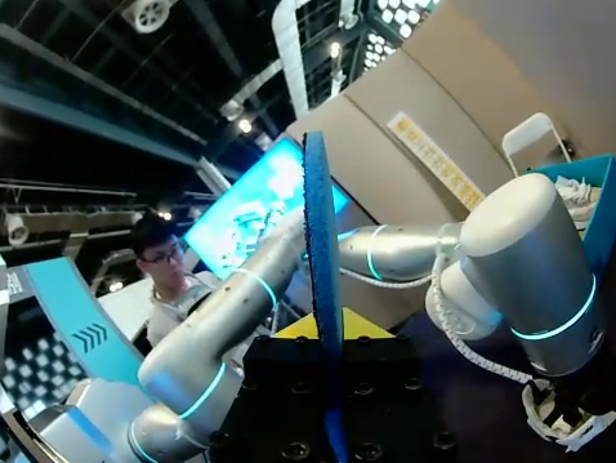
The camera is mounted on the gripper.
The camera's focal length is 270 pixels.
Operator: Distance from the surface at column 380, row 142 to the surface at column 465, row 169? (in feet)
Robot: 2.7 ft
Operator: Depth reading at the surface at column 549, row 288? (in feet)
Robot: 0.4 ft
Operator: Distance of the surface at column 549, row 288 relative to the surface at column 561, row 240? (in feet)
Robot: 0.1 ft
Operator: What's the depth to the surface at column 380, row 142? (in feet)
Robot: 6.9 ft
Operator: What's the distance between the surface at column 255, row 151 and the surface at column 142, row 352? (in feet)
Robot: 23.3 ft
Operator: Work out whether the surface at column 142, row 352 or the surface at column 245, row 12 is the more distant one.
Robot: the surface at column 245, row 12
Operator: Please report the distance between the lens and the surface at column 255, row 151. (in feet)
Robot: 27.1 ft
